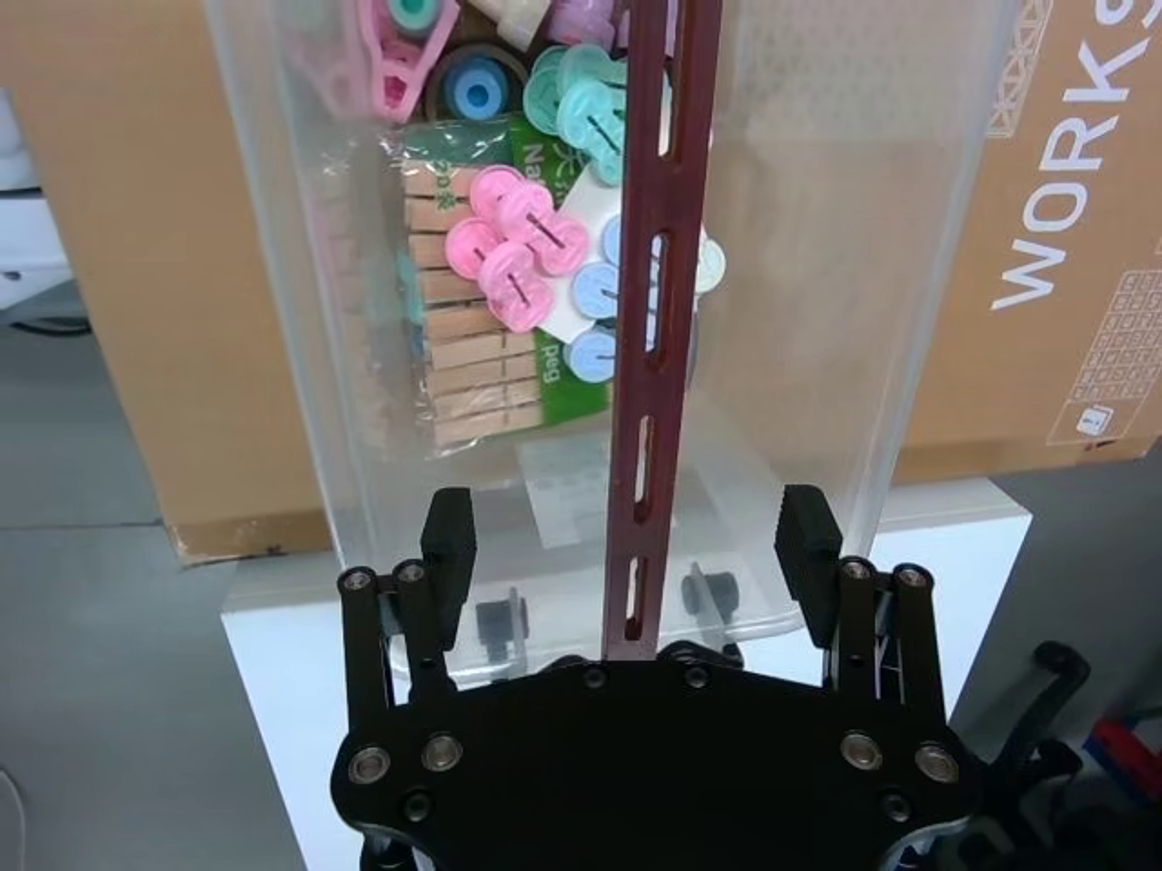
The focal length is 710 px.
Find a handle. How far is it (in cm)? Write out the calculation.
Location: (654, 363)
Opposite edges: (618, 328), (691, 331)
Apparent size = √((691 - 618)² + (331 - 328)²) = 73 px
Real size ≈ 1.9 cm
Distance from the camera = focal length · real size / apparent size = 710 · 1.9 / 73 = 18.5 cm
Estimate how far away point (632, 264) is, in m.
0.171
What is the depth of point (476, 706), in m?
0.117
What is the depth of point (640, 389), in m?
0.189
